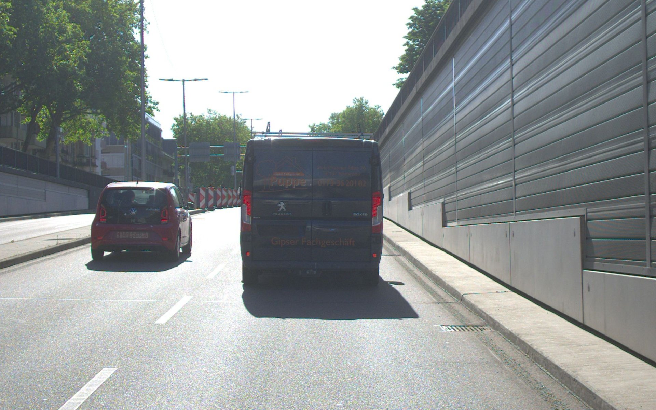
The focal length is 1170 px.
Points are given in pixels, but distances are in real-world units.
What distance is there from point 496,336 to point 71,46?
6289 centimetres

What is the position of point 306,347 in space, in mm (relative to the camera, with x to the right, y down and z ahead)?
(-178, 1374, 11009)

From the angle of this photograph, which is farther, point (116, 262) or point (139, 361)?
point (116, 262)

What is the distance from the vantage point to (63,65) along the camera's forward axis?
7262 centimetres

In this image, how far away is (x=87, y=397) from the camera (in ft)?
27.5

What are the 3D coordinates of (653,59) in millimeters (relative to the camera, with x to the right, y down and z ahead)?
(2509, -1073, 8978)

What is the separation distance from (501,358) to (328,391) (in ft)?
7.35

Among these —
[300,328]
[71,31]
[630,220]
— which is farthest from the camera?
[71,31]

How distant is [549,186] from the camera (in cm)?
1315

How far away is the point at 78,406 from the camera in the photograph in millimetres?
7991

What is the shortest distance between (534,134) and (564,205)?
1.96 metres

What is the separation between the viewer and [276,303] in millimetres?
15042

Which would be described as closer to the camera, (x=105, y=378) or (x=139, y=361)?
(x=105, y=378)

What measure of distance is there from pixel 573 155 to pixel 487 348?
88.3 inches

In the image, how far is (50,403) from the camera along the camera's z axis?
319 inches

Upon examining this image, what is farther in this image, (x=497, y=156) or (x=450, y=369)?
(x=497, y=156)

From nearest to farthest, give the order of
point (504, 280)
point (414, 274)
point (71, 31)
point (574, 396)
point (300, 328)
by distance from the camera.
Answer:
1. point (574, 396)
2. point (300, 328)
3. point (504, 280)
4. point (414, 274)
5. point (71, 31)

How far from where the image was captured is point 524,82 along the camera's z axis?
14.7 meters

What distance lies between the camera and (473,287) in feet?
52.6

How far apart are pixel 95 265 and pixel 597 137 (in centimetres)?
1212

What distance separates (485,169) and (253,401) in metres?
10.7

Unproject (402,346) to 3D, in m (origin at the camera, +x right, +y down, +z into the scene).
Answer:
(0.74, 1.39, 11.23)

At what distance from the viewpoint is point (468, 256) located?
2029 centimetres
